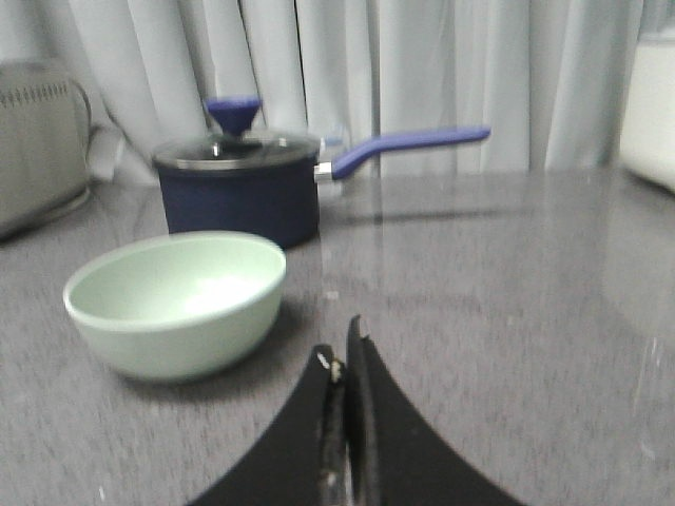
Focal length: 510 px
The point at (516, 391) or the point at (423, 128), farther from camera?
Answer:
the point at (423, 128)
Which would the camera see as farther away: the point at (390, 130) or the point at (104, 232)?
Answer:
the point at (390, 130)
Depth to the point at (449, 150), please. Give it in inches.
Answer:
roughly 29.8 inches
